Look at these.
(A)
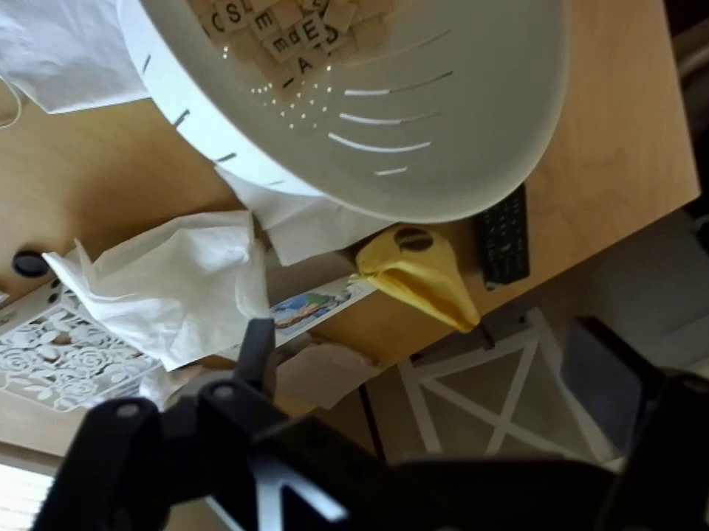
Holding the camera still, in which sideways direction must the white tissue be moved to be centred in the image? right
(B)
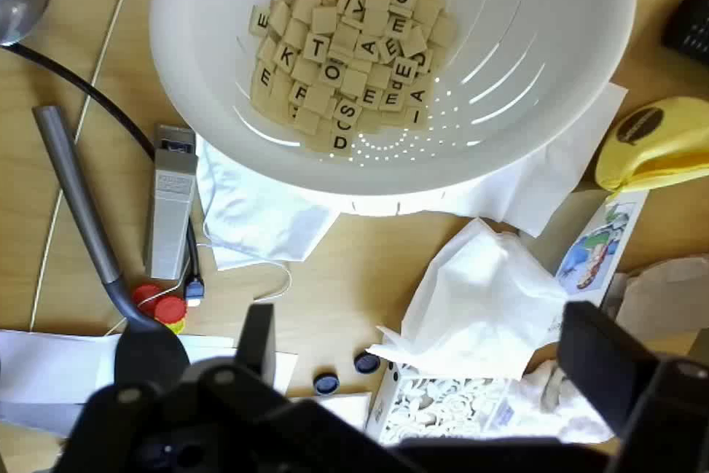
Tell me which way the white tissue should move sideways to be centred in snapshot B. left
